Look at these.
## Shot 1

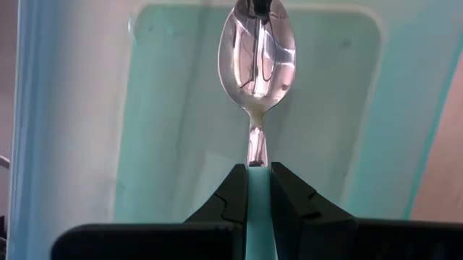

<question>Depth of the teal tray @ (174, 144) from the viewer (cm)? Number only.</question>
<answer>17.0</answer>
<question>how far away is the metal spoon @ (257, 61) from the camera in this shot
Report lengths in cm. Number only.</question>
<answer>10.6</answer>
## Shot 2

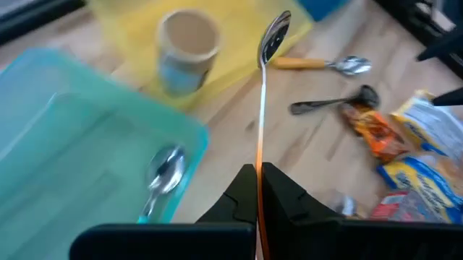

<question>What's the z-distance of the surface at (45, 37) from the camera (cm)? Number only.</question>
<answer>28.5</answer>
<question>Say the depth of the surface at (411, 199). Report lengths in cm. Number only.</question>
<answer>32.3</answer>
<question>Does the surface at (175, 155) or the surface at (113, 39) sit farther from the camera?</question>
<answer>surface at (113, 39)</answer>
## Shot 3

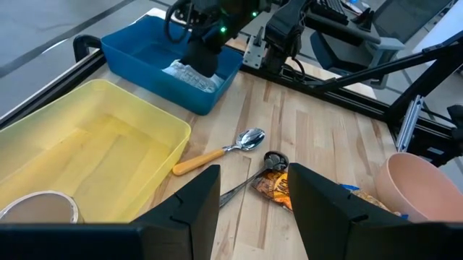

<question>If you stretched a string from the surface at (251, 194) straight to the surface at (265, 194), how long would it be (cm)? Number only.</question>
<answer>2.4</answer>
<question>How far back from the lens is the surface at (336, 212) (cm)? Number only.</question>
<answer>6.5</answer>
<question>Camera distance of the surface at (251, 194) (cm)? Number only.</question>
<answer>39.1</answer>
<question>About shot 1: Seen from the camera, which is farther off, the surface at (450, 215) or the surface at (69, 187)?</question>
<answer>surface at (69, 187)</answer>
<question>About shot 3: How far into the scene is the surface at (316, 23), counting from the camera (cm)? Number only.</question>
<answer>97.3</answer>
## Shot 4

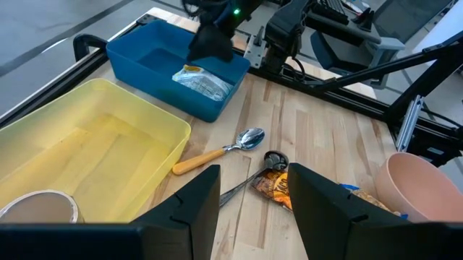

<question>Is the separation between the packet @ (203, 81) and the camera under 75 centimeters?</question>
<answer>Yes</answer>
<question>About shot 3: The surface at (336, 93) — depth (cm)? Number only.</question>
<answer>65.7</answer>
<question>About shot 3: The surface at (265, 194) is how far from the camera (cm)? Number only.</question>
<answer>39.2</answer>
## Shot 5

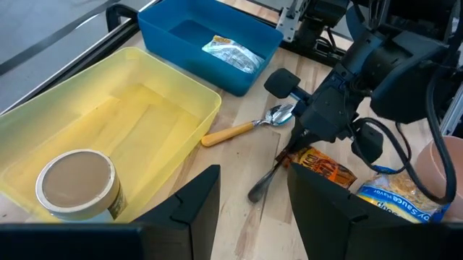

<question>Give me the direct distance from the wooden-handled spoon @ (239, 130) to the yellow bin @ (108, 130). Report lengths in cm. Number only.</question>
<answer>20.8</answer>
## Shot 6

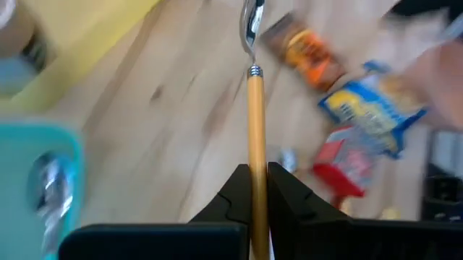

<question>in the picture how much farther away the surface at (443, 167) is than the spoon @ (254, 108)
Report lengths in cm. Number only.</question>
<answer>31.7</answer>
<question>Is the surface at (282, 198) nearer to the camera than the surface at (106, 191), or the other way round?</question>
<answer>surface at (282, 198)</answer>
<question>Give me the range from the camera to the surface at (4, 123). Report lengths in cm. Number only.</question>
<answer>20.5</answer>
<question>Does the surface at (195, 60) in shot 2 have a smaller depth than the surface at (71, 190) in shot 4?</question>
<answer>Yes</answer>
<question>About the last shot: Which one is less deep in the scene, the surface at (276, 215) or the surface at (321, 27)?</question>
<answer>surface at (276, 215)</answer>
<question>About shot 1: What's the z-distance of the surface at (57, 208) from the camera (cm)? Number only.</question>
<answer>22.2</answer>
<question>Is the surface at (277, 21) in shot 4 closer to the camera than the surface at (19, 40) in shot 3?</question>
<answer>Yes</answer>
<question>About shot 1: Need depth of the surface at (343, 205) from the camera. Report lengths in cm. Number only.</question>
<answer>13.4</answer>
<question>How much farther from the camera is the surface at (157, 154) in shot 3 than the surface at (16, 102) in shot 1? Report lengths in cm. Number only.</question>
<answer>16.7</answer>
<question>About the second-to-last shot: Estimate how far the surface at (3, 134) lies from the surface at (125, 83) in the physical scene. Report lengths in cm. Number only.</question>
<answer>18.3</answer>
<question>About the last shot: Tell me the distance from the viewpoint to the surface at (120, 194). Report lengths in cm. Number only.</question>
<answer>22.9</answer>
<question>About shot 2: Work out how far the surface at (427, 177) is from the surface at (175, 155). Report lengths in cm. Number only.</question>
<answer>36.9</answer>
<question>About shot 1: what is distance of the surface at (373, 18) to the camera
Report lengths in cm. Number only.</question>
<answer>12.3</answer>
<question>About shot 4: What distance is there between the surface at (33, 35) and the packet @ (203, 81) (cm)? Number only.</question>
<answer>209.8</answer>
